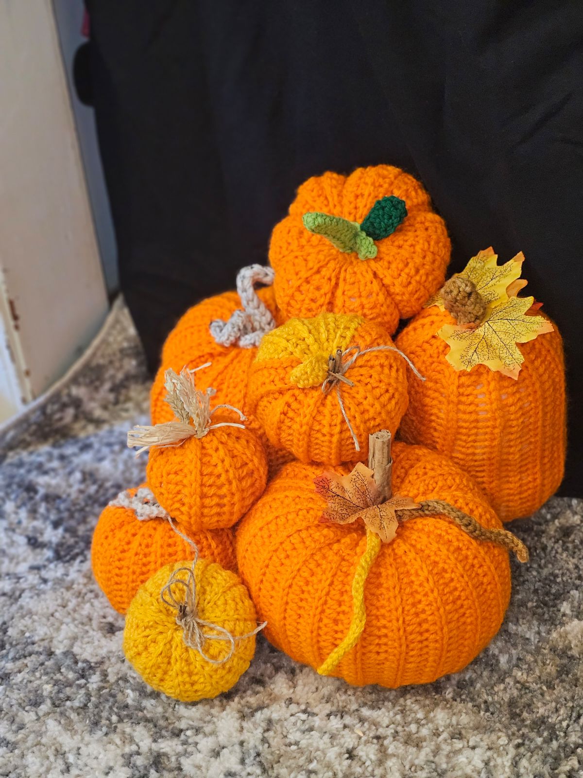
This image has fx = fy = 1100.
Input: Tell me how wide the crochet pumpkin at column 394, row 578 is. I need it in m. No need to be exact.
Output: 0.22 m.
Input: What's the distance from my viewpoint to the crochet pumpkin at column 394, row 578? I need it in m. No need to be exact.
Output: 0.87 m.
